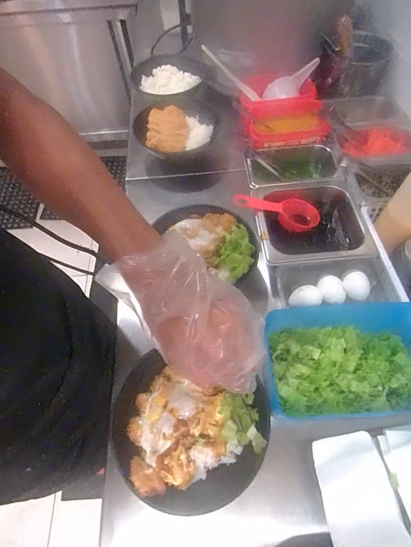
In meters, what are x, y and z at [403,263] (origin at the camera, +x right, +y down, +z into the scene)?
(0.301, -0.016, 0.452)

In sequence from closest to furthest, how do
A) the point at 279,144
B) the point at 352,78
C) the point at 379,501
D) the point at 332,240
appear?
the point at 379,501 → the point at 332,240 → the point at 279,144 → the point at 352,78

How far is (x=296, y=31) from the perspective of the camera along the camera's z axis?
71.4 centimetres

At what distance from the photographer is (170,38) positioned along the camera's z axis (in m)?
0.99

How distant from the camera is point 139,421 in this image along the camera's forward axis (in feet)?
1.16

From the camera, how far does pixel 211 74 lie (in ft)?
2.50

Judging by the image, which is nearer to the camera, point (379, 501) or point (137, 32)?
point (379, 501)

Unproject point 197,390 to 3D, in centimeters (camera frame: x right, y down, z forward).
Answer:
(-0.9, 14.3, 36.5)

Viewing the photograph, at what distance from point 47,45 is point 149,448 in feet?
5.66

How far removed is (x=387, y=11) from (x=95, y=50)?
1.16 m

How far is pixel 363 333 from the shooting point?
425mm

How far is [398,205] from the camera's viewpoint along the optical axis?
44.9 centimetres

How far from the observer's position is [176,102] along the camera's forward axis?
0.68 meters

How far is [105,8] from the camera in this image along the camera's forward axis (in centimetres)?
121.1

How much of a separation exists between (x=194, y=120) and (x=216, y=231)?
0.32 meters

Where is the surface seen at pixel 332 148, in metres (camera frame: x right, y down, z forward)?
(0.253, -0.250, 0.593)

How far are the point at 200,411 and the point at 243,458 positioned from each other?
0.244 feet

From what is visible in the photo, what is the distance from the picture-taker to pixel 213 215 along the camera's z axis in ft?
1.67

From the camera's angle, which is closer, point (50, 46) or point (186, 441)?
point (186, 441)

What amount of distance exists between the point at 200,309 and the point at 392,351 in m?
0.32

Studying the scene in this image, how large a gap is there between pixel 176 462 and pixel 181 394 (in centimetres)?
7.0

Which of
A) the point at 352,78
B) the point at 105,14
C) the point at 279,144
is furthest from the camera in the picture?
the point at 105,14
